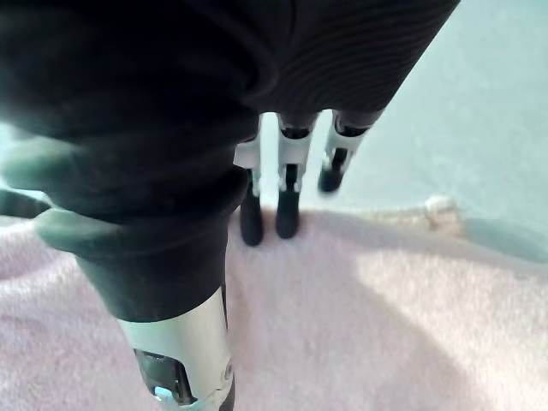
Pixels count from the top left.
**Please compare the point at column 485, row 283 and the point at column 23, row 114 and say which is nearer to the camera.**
The point at column 23, row 114

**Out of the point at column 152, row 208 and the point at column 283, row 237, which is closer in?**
The point at column 152, row 208

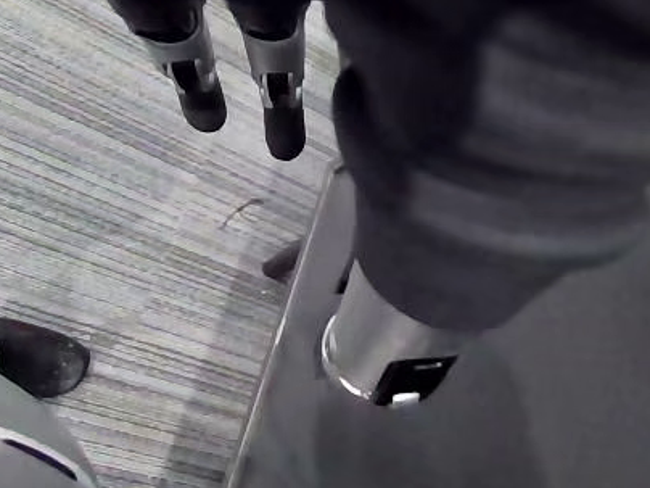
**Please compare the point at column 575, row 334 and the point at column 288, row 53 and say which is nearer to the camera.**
The point at column 288, row 53

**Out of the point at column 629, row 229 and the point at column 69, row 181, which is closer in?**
The point at column 629, row 229

